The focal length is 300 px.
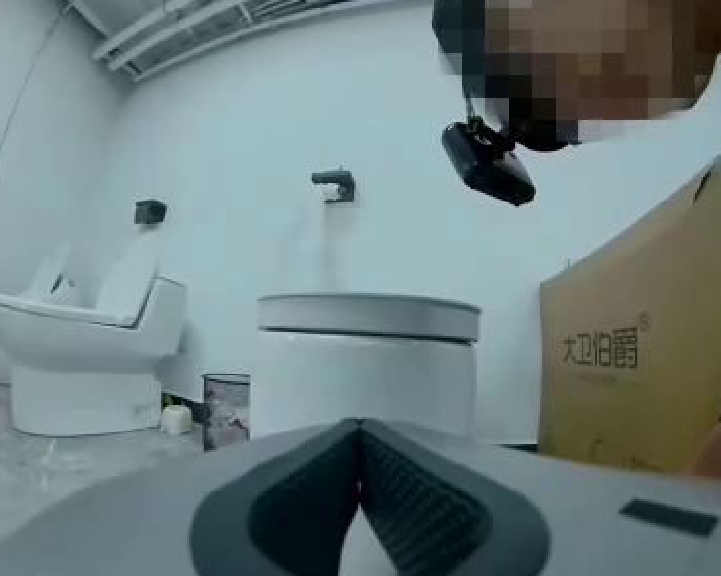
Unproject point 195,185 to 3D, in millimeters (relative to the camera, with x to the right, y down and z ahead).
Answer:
(-915, -563, 1462)

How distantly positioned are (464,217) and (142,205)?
167.4 centimetres

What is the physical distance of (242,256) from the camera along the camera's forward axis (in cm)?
129.5

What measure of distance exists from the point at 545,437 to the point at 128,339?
4.805ft

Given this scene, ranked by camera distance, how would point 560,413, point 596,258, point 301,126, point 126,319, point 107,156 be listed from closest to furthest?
point 596,258, point 560,413, point 126,319, point 301,126, point 107,156

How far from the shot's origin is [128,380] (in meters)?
0.931

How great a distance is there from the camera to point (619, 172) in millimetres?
991

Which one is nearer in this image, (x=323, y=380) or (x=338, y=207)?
(x=323, y=380)

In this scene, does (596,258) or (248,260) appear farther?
(248,260)

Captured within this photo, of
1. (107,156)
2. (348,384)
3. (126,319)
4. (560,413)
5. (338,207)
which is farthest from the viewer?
(107,156)

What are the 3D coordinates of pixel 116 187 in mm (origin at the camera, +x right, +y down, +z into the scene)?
(-1713, -693, 1667)

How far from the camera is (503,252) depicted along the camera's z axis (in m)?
1.052

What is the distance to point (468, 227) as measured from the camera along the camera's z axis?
110.0 centimetres

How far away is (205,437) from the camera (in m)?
0.869

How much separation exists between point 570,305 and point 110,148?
3.036 m

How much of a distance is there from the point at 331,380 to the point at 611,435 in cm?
60.1

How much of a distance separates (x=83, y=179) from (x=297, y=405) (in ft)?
8.934

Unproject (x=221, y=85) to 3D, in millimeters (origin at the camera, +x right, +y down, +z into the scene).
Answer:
(-925, -1342, 1618)

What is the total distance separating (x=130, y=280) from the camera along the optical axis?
1028 millimetres

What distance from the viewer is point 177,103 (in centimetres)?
169.4

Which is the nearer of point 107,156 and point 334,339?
point 334,339

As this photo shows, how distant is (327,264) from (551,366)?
35.25 inches

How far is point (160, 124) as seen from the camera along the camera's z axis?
1692mm
